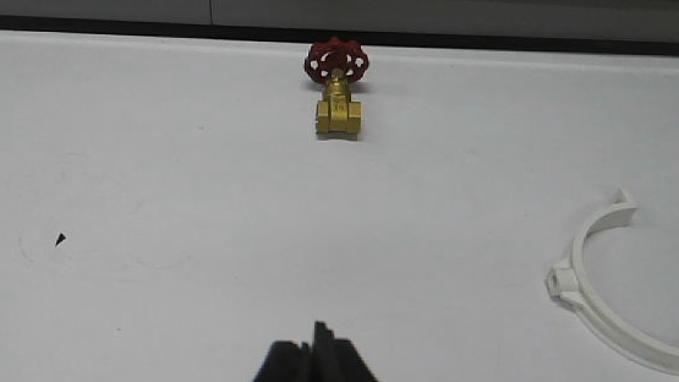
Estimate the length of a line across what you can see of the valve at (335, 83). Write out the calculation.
Physical span ≈ 7.2 cm
Endpoints: (334, 132), (337, 40)
Span in pixels = √((337 − 334)² + (132 − 40)²) = 92 px
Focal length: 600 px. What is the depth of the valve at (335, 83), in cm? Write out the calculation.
Depth = focal length × physical span / span in pixels = 600 × 7.2 / 92 = 47.0 cm
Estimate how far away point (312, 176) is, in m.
0.447
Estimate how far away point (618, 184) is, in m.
0.460
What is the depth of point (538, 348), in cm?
36.9
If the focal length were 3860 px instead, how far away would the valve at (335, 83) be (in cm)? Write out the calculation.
Depth = focal length × physical span / span in pixels = 3860 × 7.2 / 92 = 302.1 cm
